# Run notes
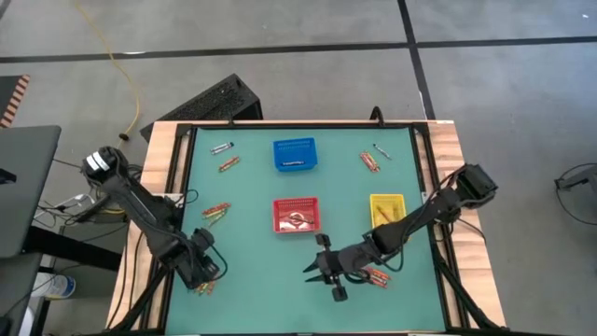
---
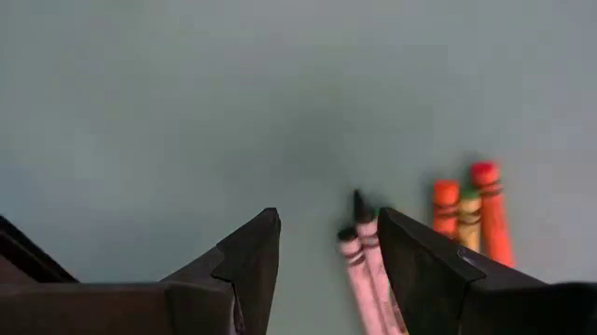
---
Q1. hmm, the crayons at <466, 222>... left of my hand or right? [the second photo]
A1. right

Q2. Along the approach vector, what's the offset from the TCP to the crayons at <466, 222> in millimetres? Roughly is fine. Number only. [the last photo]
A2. 20

